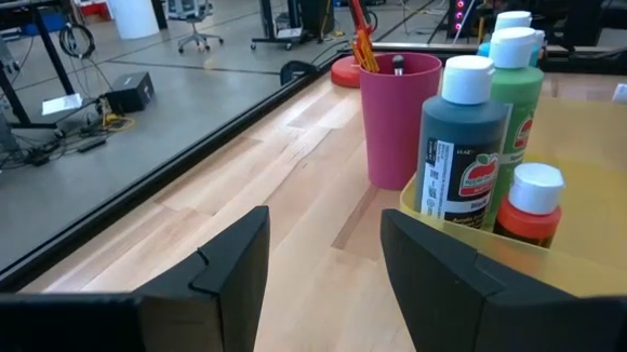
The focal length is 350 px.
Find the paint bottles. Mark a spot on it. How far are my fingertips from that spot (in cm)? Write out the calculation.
Where the fingertips would meet: pixel (326, 222), depth ≈ 11.0 cm
Paint bottles: pixel (464, 148), depth ≈ 20.9 cm
Forward = object depth - fingertip depth = 20.9 - 11.0 = 9.9 cm
Right of the fingertips ≈ 9.2 cm
Down from the fingertips ≈ -2.7 cm
Straight-line distance = sqrt(forward^2 + right^2 + down^2) = sqrt(9.9^2 + 9.2^2 + (-2.7)^2) = 13.8 cm
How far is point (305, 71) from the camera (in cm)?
68.0
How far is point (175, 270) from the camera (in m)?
0.07
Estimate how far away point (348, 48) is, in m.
0.78
